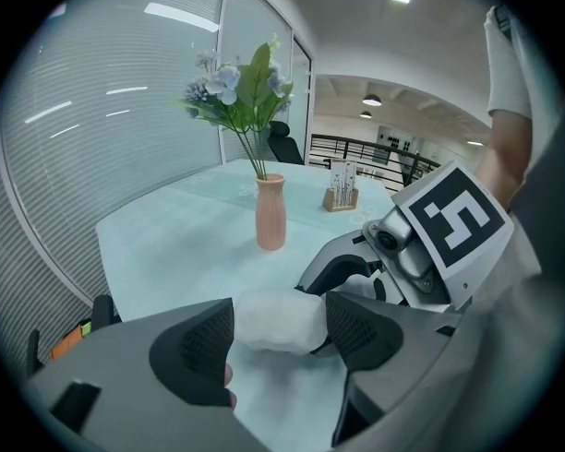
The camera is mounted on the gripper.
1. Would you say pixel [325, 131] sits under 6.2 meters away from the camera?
yep
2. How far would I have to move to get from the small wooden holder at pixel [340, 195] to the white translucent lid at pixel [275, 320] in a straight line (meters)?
~0.361 meters
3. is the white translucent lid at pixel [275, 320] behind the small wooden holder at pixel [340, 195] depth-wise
nope
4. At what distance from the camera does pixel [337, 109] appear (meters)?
~3.298 meters
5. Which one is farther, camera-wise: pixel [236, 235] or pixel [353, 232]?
pixel [236, 235]
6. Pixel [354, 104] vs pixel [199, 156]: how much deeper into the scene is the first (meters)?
~2.350 meters
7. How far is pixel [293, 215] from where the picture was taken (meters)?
~0.365 meters
